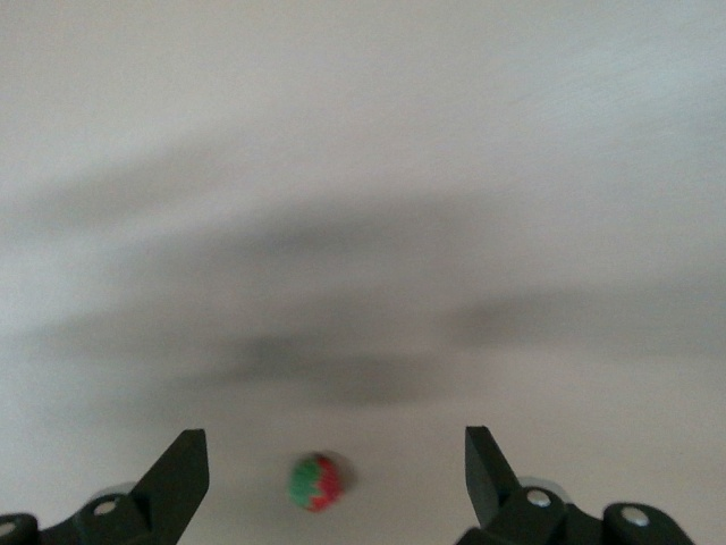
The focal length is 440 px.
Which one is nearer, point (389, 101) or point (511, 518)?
point (511, 518)

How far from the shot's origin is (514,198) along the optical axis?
0.219 meters

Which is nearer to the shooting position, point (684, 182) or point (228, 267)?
point (684, 182)

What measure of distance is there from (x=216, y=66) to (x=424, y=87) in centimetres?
11.9

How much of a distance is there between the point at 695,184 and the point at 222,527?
0.366 m

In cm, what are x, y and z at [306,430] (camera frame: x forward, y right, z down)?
(28.5, -3.8, 10.2)

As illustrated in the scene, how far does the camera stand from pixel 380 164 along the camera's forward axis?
233 millimetres

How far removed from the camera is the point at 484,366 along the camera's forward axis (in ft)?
0.797

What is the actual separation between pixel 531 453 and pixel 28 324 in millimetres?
365

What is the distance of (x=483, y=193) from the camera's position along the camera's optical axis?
0.223 m

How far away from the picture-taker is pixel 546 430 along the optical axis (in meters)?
0.242

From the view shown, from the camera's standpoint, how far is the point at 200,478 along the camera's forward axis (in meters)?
0.142

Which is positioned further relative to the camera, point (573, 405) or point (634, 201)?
point (573, 405)

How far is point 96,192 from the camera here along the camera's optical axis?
28.5 cm

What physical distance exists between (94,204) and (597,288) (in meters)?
0.308

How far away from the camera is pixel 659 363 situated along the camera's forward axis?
0.219 meters

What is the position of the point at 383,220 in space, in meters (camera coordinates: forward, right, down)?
(0.240, 0.010, -0.029)

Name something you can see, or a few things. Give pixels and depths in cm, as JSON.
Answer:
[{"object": "berry", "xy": [317, 481], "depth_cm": 27.4}]
